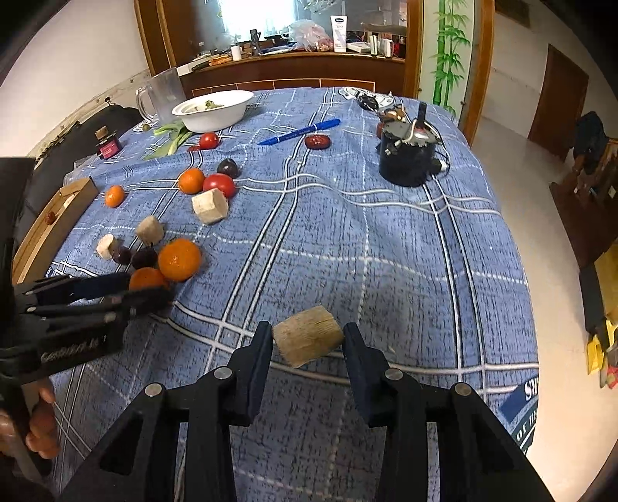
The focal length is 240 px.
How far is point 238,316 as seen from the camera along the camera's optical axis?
15.3cm

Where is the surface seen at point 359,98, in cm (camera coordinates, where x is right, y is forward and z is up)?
(10.8, 38.1, 33.7)

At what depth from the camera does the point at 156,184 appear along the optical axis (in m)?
0.27

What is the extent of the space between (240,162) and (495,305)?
300mm

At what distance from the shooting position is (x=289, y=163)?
0.824ft

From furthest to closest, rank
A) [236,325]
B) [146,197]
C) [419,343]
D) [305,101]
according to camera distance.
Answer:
1. [305,101]
2. [146,197]
3. [236,325]
4. [419,343]

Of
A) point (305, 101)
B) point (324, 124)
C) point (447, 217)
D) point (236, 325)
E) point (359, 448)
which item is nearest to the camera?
point (359, 448)

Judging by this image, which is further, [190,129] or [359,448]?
[190,129]

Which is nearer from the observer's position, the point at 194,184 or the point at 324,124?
the point at 194,184

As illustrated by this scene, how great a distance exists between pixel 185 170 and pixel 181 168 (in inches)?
0.47

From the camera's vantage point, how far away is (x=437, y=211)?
19.0 centimetres

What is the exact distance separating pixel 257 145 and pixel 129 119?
4.614ft

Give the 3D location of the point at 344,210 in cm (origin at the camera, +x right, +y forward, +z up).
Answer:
(3.3, 19.4, 4.7)

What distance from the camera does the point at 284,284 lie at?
0.17 metres

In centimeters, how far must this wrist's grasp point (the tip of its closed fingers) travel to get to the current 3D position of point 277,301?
3.7

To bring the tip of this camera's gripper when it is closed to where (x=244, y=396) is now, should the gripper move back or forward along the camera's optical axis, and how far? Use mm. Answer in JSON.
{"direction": "back", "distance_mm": 63}

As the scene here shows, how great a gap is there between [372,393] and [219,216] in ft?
0.61

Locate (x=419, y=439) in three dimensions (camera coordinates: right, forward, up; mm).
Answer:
(29, 43, -44)

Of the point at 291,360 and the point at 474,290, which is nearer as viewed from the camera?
the point at 291,360

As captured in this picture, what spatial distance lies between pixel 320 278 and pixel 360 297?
1.23 inches

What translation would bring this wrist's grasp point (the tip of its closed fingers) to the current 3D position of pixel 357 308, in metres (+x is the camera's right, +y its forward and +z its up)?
(0.033, 0.020, 0.009)

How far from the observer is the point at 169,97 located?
0.35 meters

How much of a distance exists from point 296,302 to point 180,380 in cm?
9.7

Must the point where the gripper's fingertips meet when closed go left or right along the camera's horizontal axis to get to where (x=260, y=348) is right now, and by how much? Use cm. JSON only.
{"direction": "left", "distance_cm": 1.9}

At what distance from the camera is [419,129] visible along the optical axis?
187 millimetres

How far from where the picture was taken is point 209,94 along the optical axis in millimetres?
363

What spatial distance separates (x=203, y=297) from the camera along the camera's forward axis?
164mm
